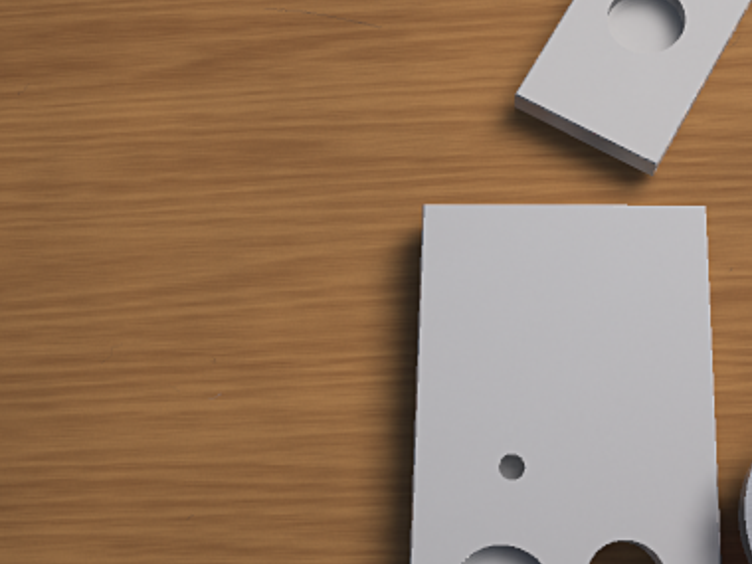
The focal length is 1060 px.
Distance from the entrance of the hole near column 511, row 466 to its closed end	0.6 centimeters
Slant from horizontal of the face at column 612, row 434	0 degrees
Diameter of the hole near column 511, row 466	0.7 centimeters
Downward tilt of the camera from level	73 degrees
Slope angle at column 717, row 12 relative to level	0 degrees
